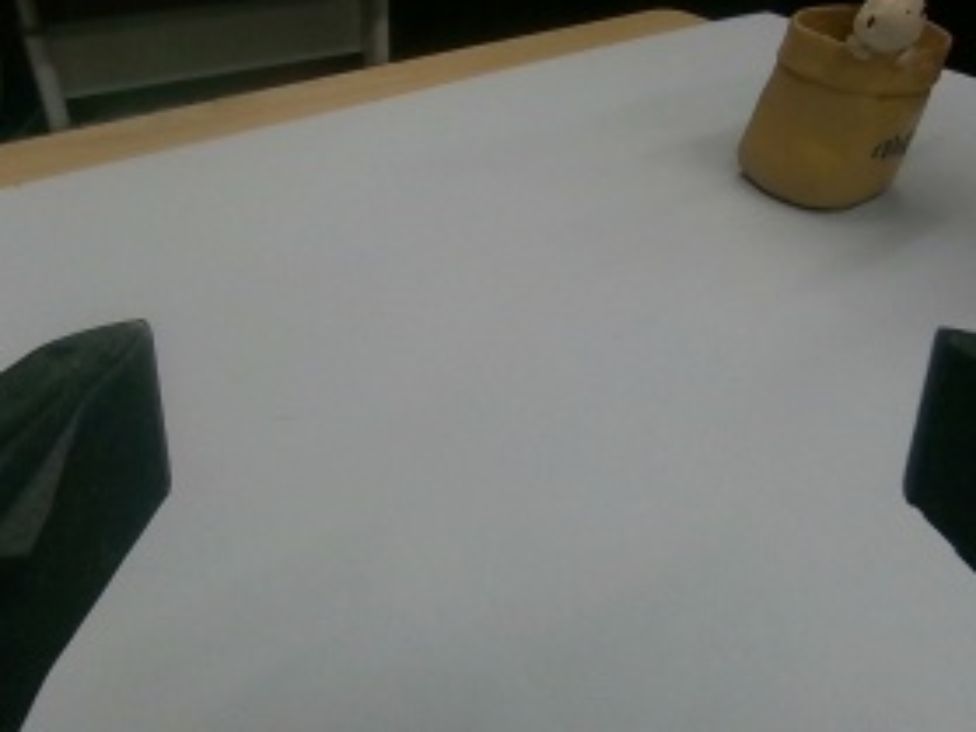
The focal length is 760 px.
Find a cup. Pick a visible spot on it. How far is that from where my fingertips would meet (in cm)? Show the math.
Where the fingertips would meet: pixel (524, 363), depth ~ 11.4 cm
Cup: pixel (837, 110), depth ~ 34.3 cm
Forward = object depth - fingertip depth = 34.3 - 11.4 = 22.9 cm
Right of the fingertips ~ 16.2 cm
Down from the fingertips ~ -9.9 cm
Distance = sqrt(forward**2 + right**2 + down**2) = sqrt(22.9**2 + 16.2**2 + (-9.9)**2) = 29.7 cm
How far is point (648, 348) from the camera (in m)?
0.283
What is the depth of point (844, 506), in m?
0.228
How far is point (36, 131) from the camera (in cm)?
155.0
